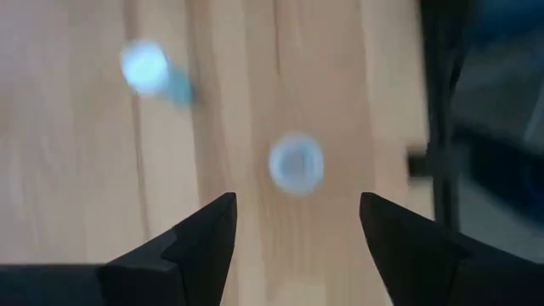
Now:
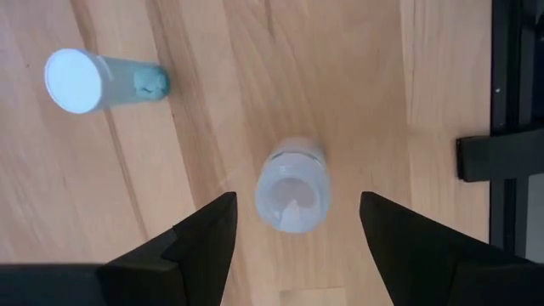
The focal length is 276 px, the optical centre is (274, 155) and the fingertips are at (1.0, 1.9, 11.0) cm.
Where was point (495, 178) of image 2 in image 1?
[435, 176]
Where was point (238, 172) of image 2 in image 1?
[241, 175]
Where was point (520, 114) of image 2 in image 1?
[447, 133]
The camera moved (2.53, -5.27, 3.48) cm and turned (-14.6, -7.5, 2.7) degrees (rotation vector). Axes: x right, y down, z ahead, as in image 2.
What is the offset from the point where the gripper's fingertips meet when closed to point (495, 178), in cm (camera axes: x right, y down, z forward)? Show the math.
Match in image 1: (435, 176)
Lens distortion: small
Corrected for the turn = (435, 176) rotated by (14.6, 7.5, -2.7) degrees = (491, 94)
Shift in y = 94 - 178 = -84 px
Pixels from centre = 94 - 155 = -61 px
Depth = (focal length * move down - pixels from centre * move ahead) / shift = (276 * (-5.27) - (-61) * 3.48) / (-84) = (-1454.52 - (-212.28)) / (-84) = -1242.24 / (-84) = 14.8 cm
Right of the camera: about 12.0 cm
Down from the camera: about 1.2 cm
Offset = (right, down, depth) - fingertips = (12.0, 1.2, 14.8) - (1.0, 1.9, 11.0) = (11.0, -0.7, 3.8) cm
Is that point where the fingertips would close? no
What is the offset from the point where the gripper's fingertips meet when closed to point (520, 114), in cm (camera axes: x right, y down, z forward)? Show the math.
Match in image 1: (447, 133)
Lens distortion: small
Corrected for the turn = (447, 133) rotated by (14.6, 7.5, -2.7) degrees = (513, 42)
Shift in y = 42 - 114 = -72 px
Pixels from centre = 42 - 155 = -113 px
Depth = (focal length * move down - pixels from centre * move ahead) / shift = (276 * (-5.27) - (-113) * 3.48) / (-72) = (-1454.52 - (-393.24)) / (-72) = -1061.28 / (-72) = 14.7 cm
Right of the camera: about 13.3 cm
Down from the camera: about -2.2 cm
Offset = (right, down, depth) - fingertips = (13.3, -2.2, 14.7) - (1.0, 1.9, 11.0) = (12.3, -4.1, 3.7) cm
Is that point where the fingertips would close? no
